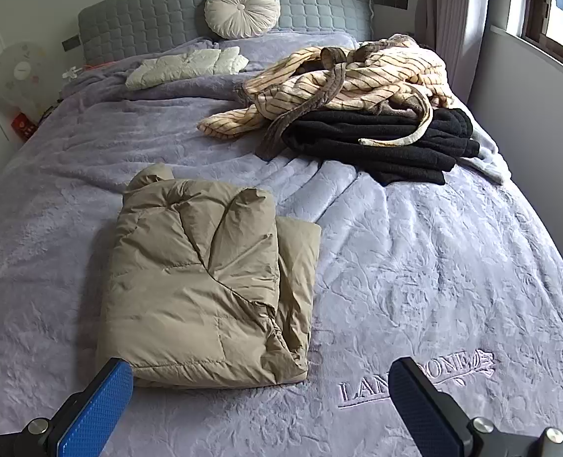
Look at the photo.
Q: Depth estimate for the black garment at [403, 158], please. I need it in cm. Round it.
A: 47 centimetres
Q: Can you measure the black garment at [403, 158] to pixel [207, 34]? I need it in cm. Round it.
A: 123 centimetres
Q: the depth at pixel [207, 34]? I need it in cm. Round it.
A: 121 centimetres
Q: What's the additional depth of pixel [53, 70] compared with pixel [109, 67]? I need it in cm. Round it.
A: 16 centimetres
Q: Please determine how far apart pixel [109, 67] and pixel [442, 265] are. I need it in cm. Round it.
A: 140 centimetres
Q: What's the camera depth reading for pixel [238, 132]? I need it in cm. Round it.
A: 60 centimetres
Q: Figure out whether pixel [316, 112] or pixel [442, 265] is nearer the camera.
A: pixel [442, 265]
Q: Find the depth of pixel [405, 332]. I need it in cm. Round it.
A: 31 centimetres
